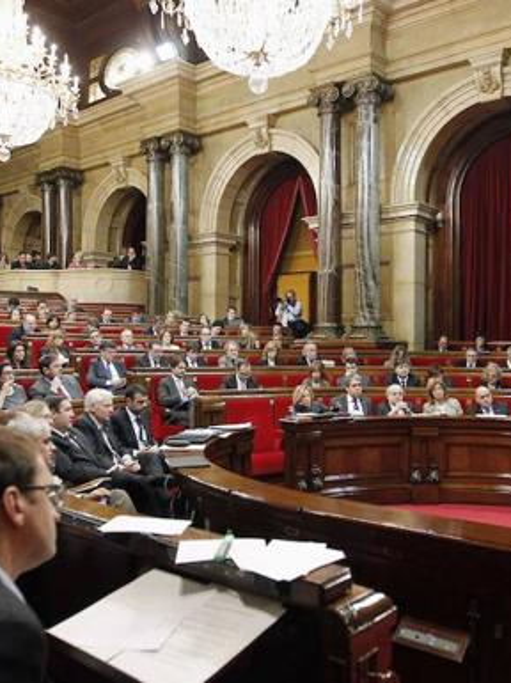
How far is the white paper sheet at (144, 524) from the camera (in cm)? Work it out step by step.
Opposite edges: (104, 523), (188, 528)
Real size ~ 20.8 cm
Apparent size = sqrt((188 - 104)**2 + (528 - 523)**2) = 84 px
Focal length ~ 690 px
Depth = focal length * real size / apparent size = 690 * 20.8 / 84 = 170.9 cm
